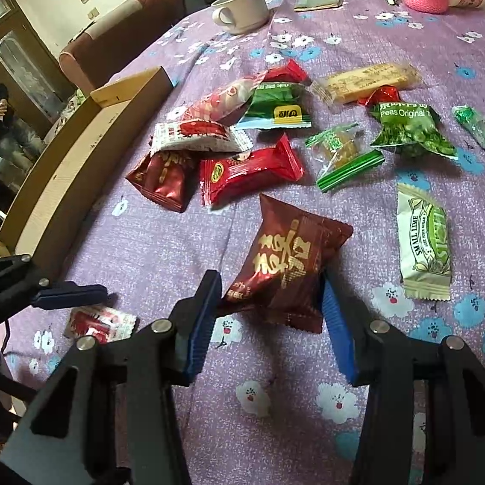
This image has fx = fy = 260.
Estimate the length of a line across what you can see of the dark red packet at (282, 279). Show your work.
Actual size: about 5.4 cm
Opposite edges: (269, 321), (305, 210)
Size in the image = sqrt((305 - 269)^2 + (321 - 210)^2) = 117 px
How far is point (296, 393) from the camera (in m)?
0.10
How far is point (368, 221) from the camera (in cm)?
13.3
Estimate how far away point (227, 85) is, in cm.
20.0
